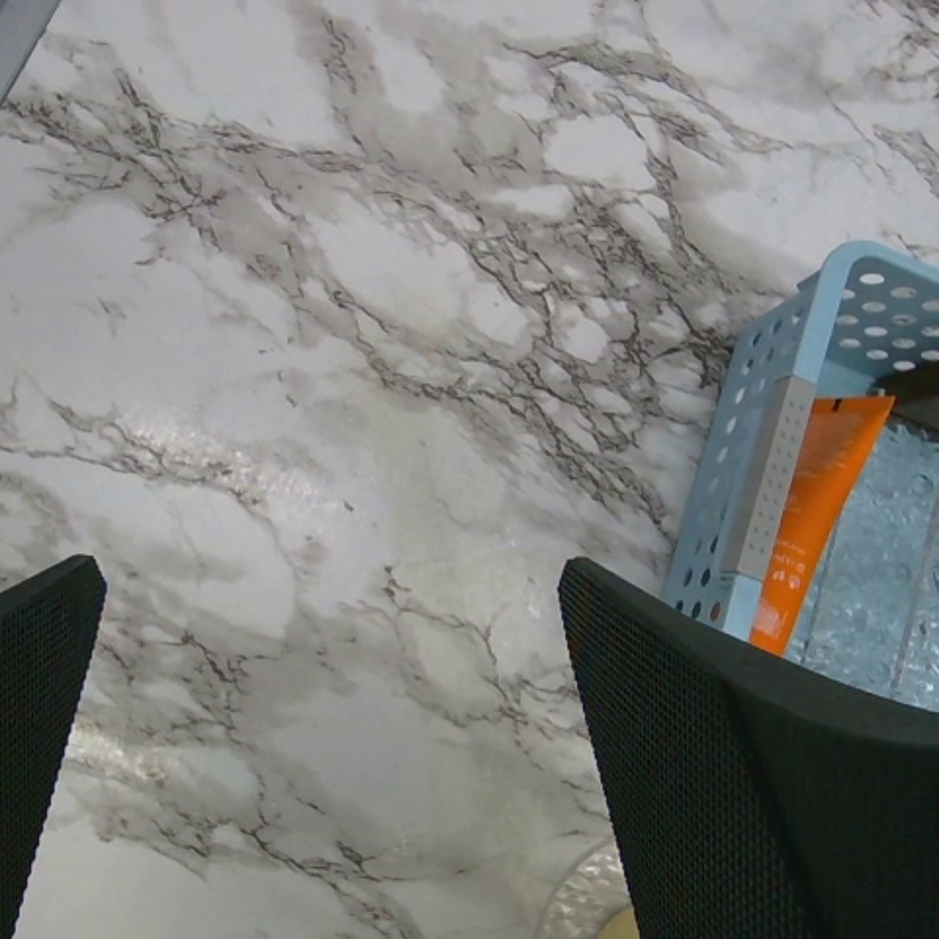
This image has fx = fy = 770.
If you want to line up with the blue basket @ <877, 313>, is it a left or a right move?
Right.
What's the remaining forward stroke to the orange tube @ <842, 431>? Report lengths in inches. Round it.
6 in.
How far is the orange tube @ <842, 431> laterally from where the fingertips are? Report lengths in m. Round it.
0.21 m to the right.
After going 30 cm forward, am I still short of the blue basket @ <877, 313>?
No.
